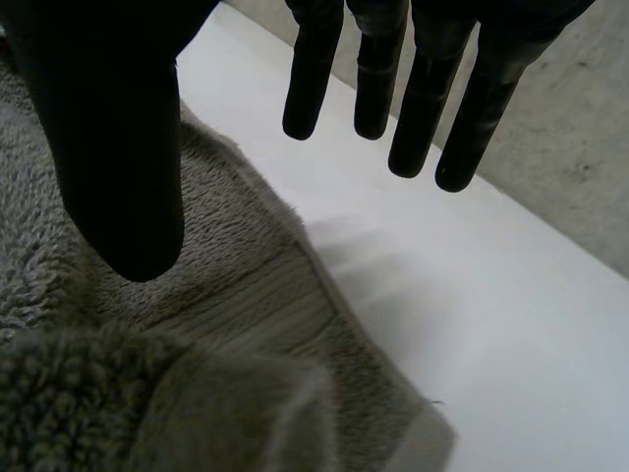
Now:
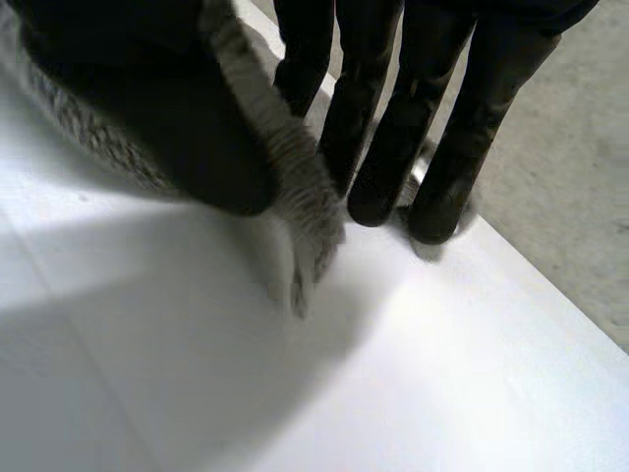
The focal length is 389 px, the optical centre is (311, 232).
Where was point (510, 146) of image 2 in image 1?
[622, 172]
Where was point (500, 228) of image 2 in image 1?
[623, 270]
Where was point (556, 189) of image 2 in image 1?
out of view
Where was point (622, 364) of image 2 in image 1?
out of view
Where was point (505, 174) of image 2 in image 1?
[620, 206]
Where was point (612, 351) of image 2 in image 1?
out of view
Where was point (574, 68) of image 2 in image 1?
out of view
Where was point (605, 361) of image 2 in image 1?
out of view
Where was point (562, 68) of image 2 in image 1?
out of view
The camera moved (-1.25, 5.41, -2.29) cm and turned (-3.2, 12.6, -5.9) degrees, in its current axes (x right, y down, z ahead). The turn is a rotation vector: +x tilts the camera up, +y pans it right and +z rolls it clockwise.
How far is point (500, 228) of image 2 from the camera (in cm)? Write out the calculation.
Same point in image 1: (623, 270)
Lens distortion: small
Corrected for the turn = (623, 270) rotated by (3.2, -12.6, 5.9) degrees = (497, 268)
Parallax in y = 268 - 228 = 40 px
Pixels from centre = 268 - 232 = 36 px
Depth = (focal length * move down - pixels from centre * move ahead) / parallax = (389 * 5.41 - 36 * (-2.29)) / 40 = (2104.49 - (-82.44)) / 40 = 2186.93 / 40 = 54.7 cm
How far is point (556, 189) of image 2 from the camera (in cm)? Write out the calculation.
Same point in image 1: out of view, so can't triangulate
Depth by eye ≈ 49.9 cm
